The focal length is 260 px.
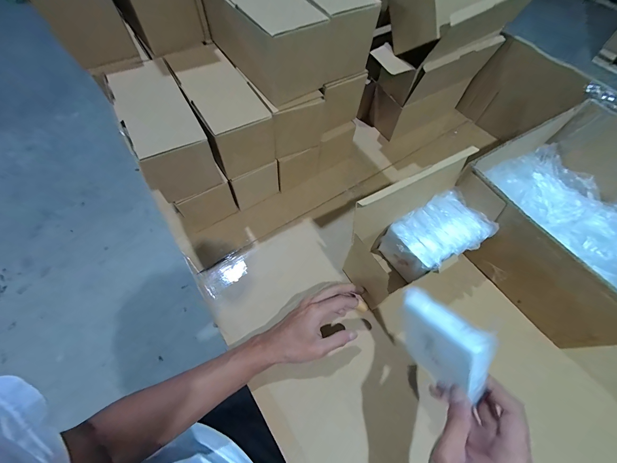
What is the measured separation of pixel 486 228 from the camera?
0.41 meters

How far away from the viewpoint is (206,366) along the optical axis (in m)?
0.37

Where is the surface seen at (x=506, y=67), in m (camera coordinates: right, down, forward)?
(0.428, -0.356, 0.571)

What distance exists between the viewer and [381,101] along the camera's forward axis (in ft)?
1.99

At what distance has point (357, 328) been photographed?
1.446 ft

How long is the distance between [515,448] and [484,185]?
326 millimetres

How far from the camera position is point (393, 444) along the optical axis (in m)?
0.36

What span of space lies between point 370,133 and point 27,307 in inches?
61.56

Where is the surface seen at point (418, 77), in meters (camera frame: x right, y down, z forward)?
(0.206, -0.288, 0.494)

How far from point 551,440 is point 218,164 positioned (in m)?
0.71

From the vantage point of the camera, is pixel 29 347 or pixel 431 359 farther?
pixel 29 347

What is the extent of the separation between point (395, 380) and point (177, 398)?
0.31 metres

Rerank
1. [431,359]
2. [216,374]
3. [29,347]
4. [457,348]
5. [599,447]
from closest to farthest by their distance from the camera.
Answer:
[457,348] → [431,359] → [216,374] → [599,447] → [29,347]

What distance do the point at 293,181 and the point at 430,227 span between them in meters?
0.29

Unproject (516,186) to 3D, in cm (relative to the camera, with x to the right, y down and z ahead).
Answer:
(36.9, -8.0, 46.8)

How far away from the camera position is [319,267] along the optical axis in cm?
48.9

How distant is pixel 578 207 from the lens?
1.555 feet

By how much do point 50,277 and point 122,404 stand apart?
4.191ft

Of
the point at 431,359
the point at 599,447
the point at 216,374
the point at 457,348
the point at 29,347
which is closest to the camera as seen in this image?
the point at 457,348

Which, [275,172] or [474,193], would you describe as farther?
[275,172]

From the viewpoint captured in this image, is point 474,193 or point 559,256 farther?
point 474,193

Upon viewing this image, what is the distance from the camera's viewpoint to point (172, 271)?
131.2 centimetres

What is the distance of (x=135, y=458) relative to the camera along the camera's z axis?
1.071 ft
